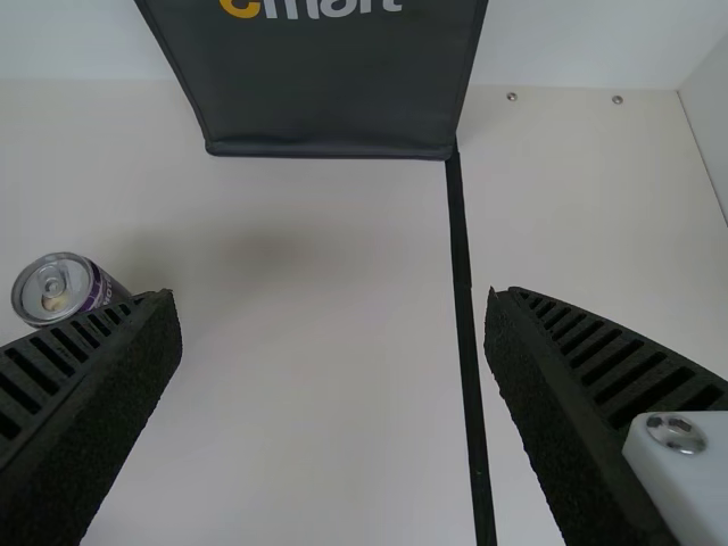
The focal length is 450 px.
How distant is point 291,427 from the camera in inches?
15.95

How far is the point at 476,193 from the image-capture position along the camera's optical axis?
0.514 metres

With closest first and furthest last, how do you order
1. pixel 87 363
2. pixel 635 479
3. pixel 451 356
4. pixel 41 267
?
pixel 635 479 < pixel 87 363 < pixel 41 267 < pixel 451 356

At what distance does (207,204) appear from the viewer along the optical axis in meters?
0.499

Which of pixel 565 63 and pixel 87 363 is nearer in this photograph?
pixel 87 363

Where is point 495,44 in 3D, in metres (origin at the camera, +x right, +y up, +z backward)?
(0.157, 0.273, -0.532)

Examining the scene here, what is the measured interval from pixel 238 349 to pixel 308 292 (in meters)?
0.089

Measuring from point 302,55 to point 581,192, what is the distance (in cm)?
34.6

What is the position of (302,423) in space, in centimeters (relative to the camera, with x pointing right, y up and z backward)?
(-5.7, -13.8, -40.6)

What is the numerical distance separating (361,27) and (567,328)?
374 millimetres

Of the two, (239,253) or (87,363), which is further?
(239,253)

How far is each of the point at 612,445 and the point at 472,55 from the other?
1.389 feet

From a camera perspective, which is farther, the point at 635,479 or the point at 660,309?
the point at 660,309

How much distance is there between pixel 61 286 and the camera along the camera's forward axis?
30.5cm

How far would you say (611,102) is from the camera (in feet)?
1.900

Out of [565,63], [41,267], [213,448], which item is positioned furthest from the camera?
[565,63]

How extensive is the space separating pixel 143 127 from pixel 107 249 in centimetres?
16.7

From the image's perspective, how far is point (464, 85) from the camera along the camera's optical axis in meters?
0.446

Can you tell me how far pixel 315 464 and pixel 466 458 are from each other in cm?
13.5

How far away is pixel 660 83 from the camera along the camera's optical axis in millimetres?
580

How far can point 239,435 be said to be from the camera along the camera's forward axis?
1.315 ft

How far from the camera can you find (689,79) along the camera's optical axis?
0.567 meters

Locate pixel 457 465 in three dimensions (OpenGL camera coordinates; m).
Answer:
(0.082, -0.172, -0.395)
